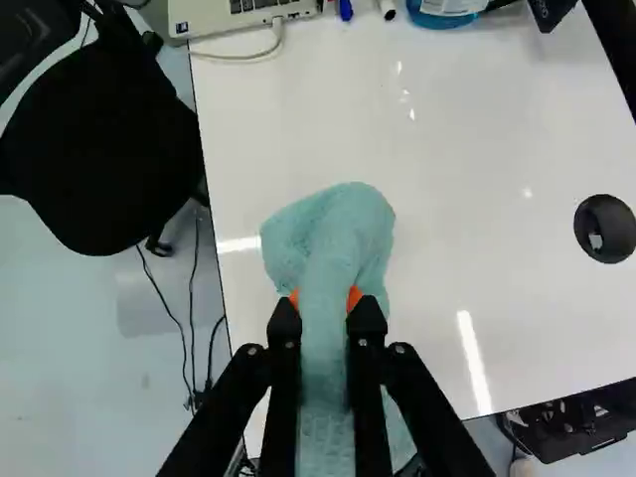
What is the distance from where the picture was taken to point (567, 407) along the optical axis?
76.3cm

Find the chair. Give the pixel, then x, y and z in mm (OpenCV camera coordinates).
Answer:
[100, 149], at (-549, -241, 566)

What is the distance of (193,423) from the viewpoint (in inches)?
3.57

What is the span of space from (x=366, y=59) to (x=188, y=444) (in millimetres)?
436

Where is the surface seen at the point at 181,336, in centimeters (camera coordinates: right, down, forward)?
(-66.4, 40.3, 108.5)

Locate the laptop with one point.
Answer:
(244, 13)

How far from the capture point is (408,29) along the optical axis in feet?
1.11

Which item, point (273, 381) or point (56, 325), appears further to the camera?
point (56, 325)

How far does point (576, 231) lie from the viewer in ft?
0.97

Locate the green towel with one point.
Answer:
[333, 234]

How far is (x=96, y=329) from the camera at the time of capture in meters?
1.11

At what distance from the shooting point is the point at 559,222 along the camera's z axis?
0.983 ft

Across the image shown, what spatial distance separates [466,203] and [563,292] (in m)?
0.16

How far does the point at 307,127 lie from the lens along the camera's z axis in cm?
32.8

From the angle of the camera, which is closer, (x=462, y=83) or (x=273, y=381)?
(x=273, y=381)

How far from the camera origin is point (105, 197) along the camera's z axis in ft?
1.87

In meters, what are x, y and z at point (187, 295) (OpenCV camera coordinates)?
(-0.643, 0.218, 1.097)

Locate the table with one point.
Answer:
(467,130)

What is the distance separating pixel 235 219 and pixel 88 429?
5.017 feet

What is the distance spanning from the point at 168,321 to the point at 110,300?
313 mm

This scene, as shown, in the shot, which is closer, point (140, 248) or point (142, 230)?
point (142, 230)
